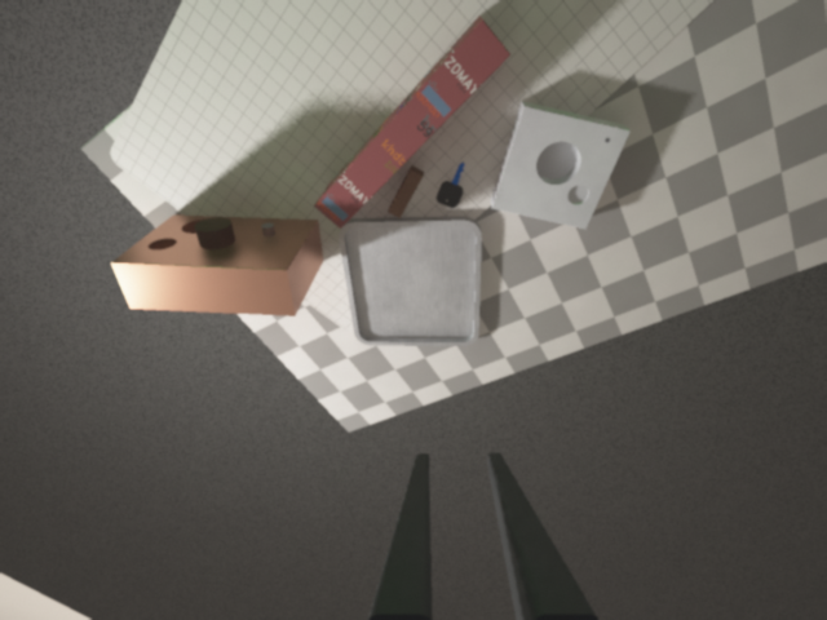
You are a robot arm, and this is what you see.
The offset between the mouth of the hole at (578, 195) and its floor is 0.4 centimeters.
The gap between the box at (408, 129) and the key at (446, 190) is 5.2 centimeters.
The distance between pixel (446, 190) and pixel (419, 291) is 13.9 centimeters.
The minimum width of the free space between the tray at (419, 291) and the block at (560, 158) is 2.9 centimeters.
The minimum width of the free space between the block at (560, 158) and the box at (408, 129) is 4.9 centimeters.
